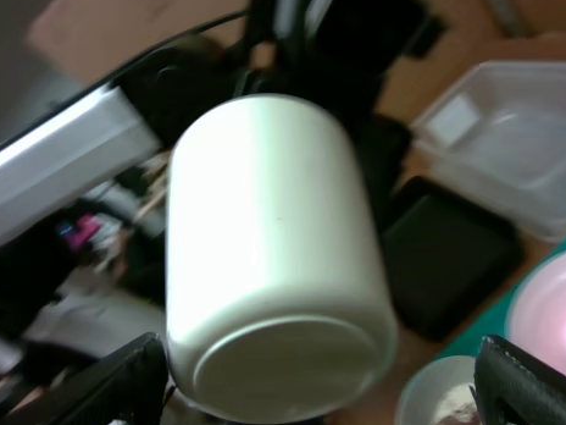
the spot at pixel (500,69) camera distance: 597 millimeters
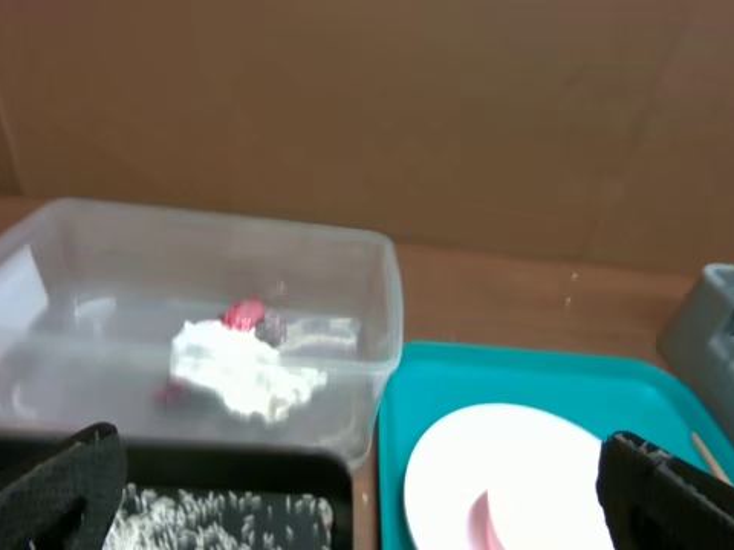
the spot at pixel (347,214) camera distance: 673 millimeters
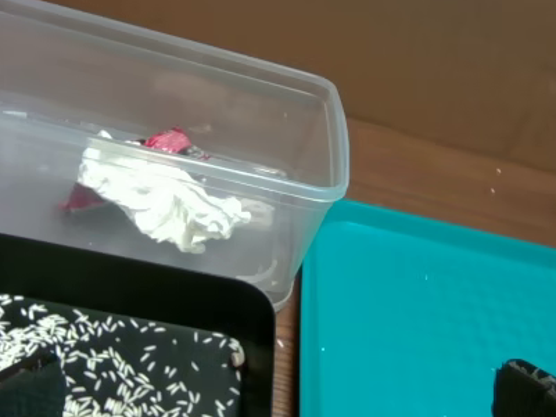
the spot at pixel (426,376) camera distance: 297 millimeters
